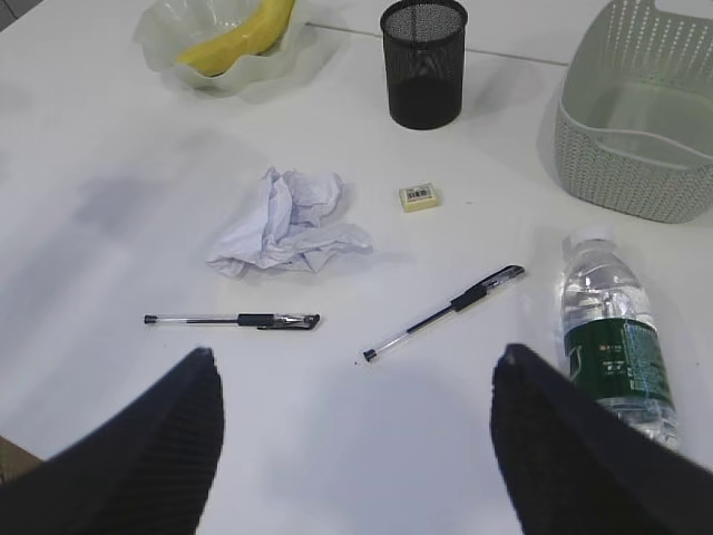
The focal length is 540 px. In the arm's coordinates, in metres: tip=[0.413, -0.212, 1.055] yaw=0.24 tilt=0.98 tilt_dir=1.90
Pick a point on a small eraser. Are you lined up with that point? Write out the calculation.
Small eraser: at (417, 197)
Going straight down, the gripper lands at: (403, 509)
Error right in the picture ≈ 0.028 m
Error up in the picture ≈ 0.264 m
Picture right, in the arm's axes = (cos(yaw), sin(yaw)) = (cos(0.24), sin(0.24)) = (0.971, 0.238)
Picture up, in the arm's axes = (-sin(yaw), cos(yaw)) = (-0.238, 0.971)
Move = error right × picture right + error up × picture up = 0.028 × (0.971, 0.238) + 0.264 × (-0.238, 0.971) = (-0.036, 0.263) m
New position = tip + move = (0.413, -0.212) + (-0.036, 0.263) = (0.377, 0.051) m
Length of the move = √((-0.036)² + 0.263²) = 0.265 m
Lined up (within 0.02 m)? 0.265 ≥ 0.02, so no
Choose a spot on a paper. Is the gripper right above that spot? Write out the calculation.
Paper: at (281, 234)
Going straight down, the gripper lands at: (403, 509)
Error right in the picture ≈ -0.088 m
Error up in the picture ≈ 0.204 m
Picture right, in the arm's axes = (cos(yaw), sin(yaw)) = (cos(0.24), sin(0.24)) = (0.971, 0.238)
Picture up, in the arm's axes = (-sin(yaw), cos(yaw)) = (-0.238, 0.971)
Move = error right × picture right + error up × picture up = -0.088 × (0.971, 0.238) + 0.204 × (-0.238, 0.971) = (-0.134, 0.177) m
New position = tip + move = (0.413, -0.212) + (-0.134, 0.177) = (0.279, -0.035) m
Length of the move = √((-0.134)² + 0.177²) = 0.222 m
Lined up (within 0.02 m)? 0.222 ≥ 0.02, so no
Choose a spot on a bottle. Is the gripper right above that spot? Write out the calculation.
Bottle: at (613, 348)
Going straight down, the gripper lands at: (403, 509)
Error right in the picture ≈ 0.140 m
Error up in the picture ≈ 0.084 m
Picture right, in the arm's axes = (cos(yaw), sin(yaw)) = (cos(0.24), sin(0.24)) = (0.971, 0.238)
Picture up, in the arm's axes = (-sin(yaw), cos(yaw)) = (-0.238, 0.971)
Move = error right × picture right + error up × picture up = 0.140 × (0.971, 0.238) + 0.084 × (-0.238, 0.971) = (0.116, 0.115) m
New position = tip + move = (0.413, -0.212) + (0.116, 0.115) = (0.529, -0.097) m
Length of the move = √(0.116² + 0.115²) = 0.163 m
Lined up (within 0.02 m)? 0.163 ≥ 0.02, so no
